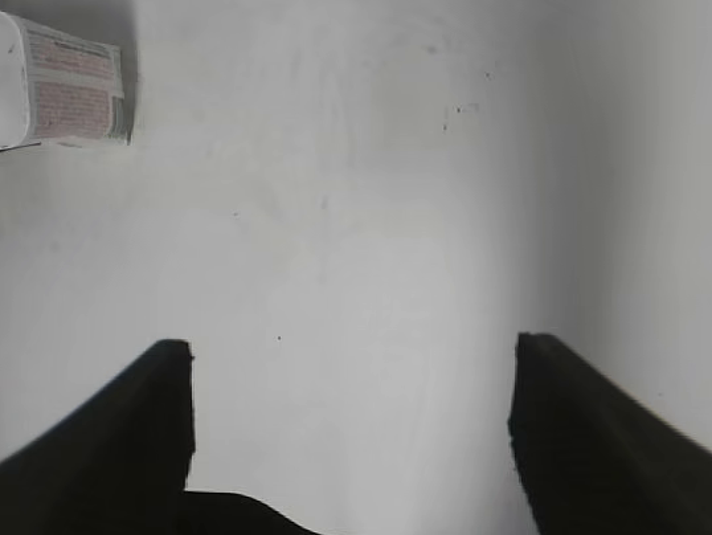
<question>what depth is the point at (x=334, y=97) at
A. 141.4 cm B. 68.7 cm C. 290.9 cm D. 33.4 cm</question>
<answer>D. 33.4 cm</answer>
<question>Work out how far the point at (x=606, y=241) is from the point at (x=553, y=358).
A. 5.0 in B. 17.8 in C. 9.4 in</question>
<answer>C. 9.4 in</answer>
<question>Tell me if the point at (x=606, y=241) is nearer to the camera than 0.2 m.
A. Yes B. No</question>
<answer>B. No</answer>
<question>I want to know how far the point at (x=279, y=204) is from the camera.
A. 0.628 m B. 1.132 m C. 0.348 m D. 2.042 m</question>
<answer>C. 0.348 m</answer>
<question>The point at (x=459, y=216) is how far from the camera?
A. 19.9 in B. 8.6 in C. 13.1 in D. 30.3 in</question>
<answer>C. 13.1 in</answer>
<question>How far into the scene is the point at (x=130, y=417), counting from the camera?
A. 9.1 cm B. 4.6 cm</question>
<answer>A. 9.1 cm</answer>
